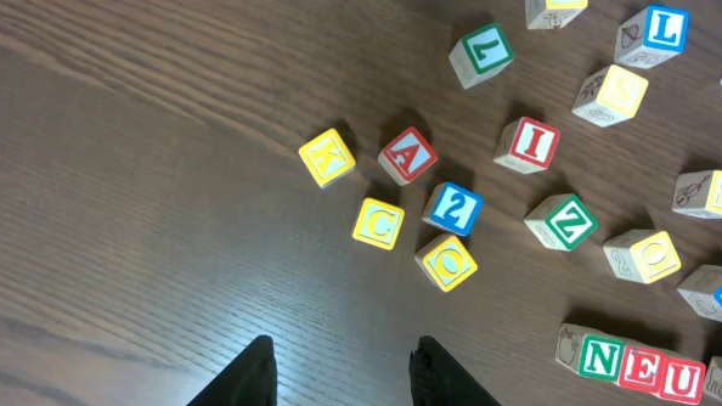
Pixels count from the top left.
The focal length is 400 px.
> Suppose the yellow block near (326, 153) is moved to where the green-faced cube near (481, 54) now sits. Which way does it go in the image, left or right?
right
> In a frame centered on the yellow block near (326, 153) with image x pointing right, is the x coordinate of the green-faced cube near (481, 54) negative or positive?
positive
